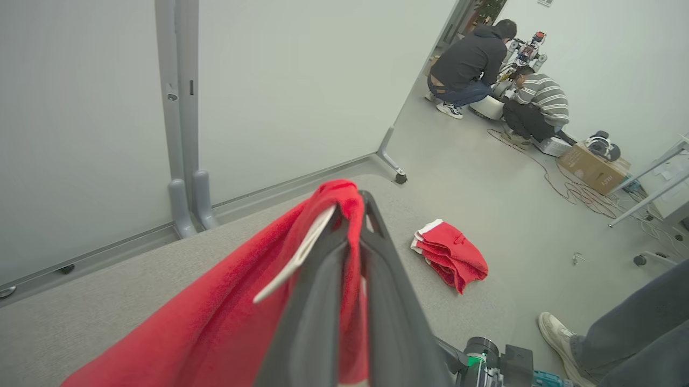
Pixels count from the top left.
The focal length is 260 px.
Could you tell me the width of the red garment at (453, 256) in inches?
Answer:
5.5 inches.
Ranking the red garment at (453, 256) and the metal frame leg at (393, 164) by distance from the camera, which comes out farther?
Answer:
The metal frame leg.
